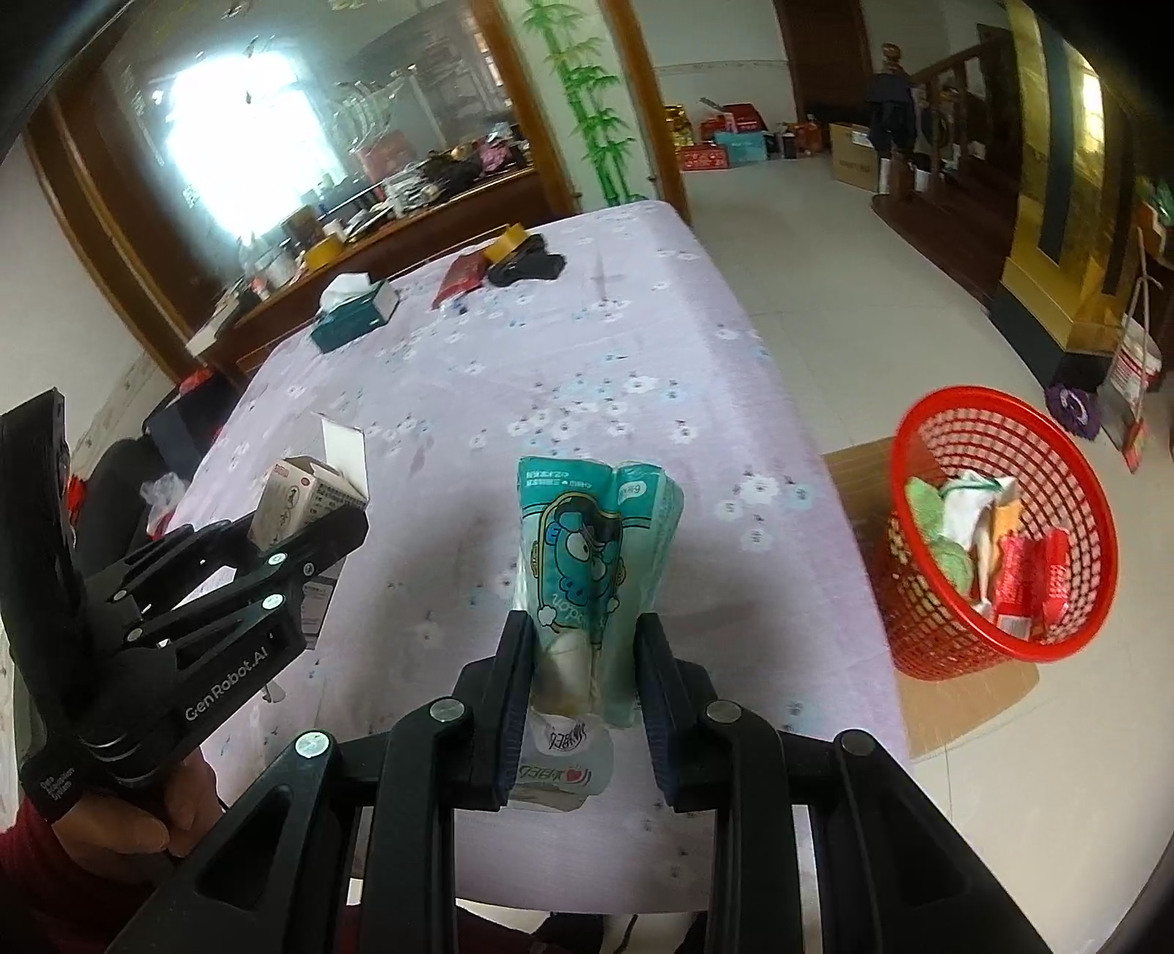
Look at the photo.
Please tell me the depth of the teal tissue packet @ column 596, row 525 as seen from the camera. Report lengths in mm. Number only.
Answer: 118
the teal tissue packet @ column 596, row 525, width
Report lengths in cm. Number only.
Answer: 4
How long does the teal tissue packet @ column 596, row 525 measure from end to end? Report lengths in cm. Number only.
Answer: 7
